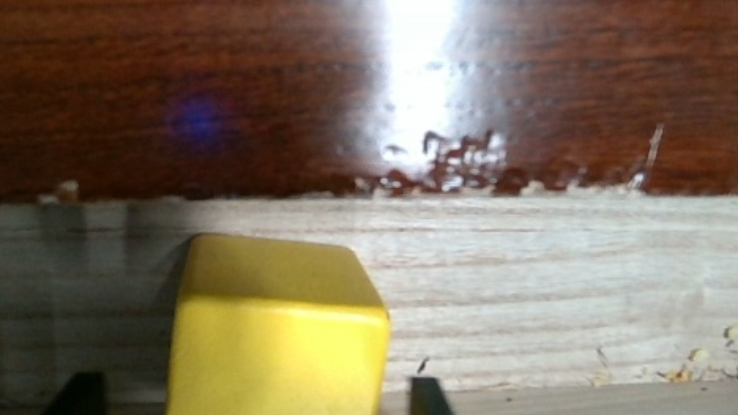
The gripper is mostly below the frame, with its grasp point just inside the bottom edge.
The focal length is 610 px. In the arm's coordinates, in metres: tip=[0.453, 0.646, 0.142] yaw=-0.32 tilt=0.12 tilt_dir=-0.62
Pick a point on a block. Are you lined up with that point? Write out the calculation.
Block: pixel (275, 370)
Where the gripper would land: (261, 399)
Offset right in the picture ≈ 0.003 m
Offset up in the picture ≈ 0.020 m
Picture right, in the arm's axes = (cos(yaw), sin(yaw)) = (cos(-0.32), sin(-0.32)) = (0.949, -0.315)
Picture up, in the arm's axes = (-sin(yaw), cos(yaw)) = (0.315, 0.949)
Move = offset right × picture right + offset up × picture up = 0.003 × (0.949, -0.315) + 0.020 × (0.315, 0.949) = (0.009, 0.018) m
New position = tip + move = (0.453, 0.646) + (0.009, 0.018) = (0.462, 0.664) m
Length of the move = √(0.009² + 0.018²) = 0.02012 m
Lined up (within 0.02 m)? 0.02012 ≥ 0.02, so no
